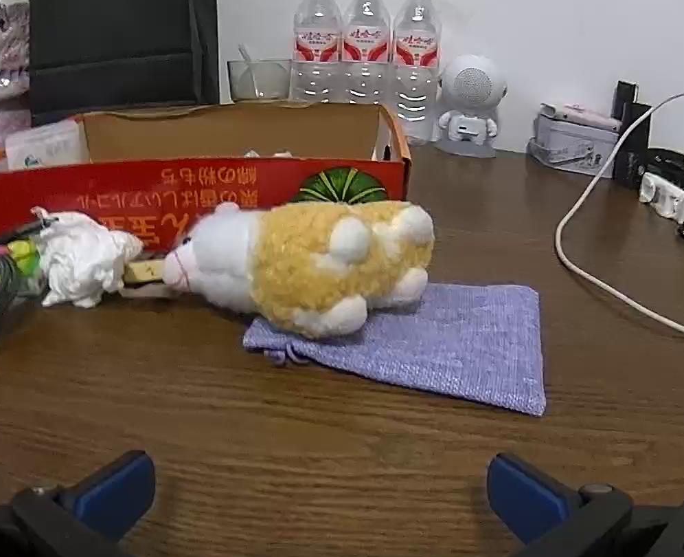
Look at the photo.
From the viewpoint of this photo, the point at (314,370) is twenty-three centimetres away.
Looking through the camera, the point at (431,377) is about twenty-two centimetres away.
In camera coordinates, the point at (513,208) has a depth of forty-six centimetres.
